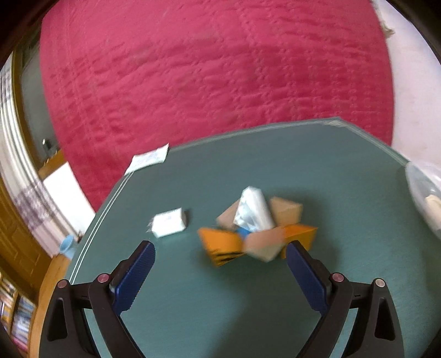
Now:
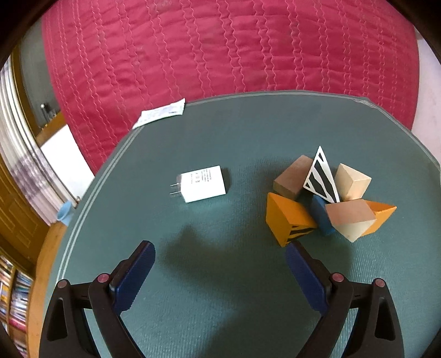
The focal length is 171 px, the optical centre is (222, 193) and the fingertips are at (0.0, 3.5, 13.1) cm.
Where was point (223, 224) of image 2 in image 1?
[181, 251]
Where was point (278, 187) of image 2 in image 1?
[219, 222]
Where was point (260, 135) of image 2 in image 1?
[222, 177]
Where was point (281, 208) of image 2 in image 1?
[208, 239]
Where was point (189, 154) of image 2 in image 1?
[165, 197]
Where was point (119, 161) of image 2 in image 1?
[114, 203]
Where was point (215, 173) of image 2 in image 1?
[176, 213]
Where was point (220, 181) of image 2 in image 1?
[180, 219]
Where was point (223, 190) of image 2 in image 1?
[183, 226]
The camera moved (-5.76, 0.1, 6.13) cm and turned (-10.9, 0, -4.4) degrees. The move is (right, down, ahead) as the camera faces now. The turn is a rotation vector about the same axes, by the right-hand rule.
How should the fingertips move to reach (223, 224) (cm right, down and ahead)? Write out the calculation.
Match in image 1: (181, 251)
Lens distortion: too large to triangulate
Estimated depth ≈ 15.5 cm
Right of the camera = (x − centre x) × depth / focal length = (223 − 222) × 15.5 / 171 = 0.1 cm
Down from the camera = (y − centre y) × depth / focal length = (224 − 193) × 15.5 / 171 = 2.8 cm
Offset = (right, down, depth) − fingertips = (0.1, 2.8, 15.5) − (0.0, 3.5, 13.1) = (0.1, -0.7, 2.4) cm
Between the fingers? no
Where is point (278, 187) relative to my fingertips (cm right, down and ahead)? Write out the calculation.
Match in image 1: (219, 222)
Lens distortion: small
With the camera's turn undone = (219, 222) rotated by (10.9, 0, 4.4) degrees = (218, 189)
Shift in x = 218 − 278 = -60 px
Pixels from centre = 218 − 222 = -4 px
Depth = (focal length × move right − pixels from centre × move ahead) / shift = (171 × (-5.76) − (-4) × 6.13) / (-60) = (-984.96 − (-24.52)) / (-60) = -960.44 / (-60) = 16.0 cm
Right of the camera ≈ 5.5 cm
Down from the camera ≈ -0.6 cm
Offset = (right, down, depth) − fingertips = (5.5, -0.6, 16.0) − (0.0, 3.5, 13.1) = (5.5, -4.1, 2.9) cm
Between the fingers? no
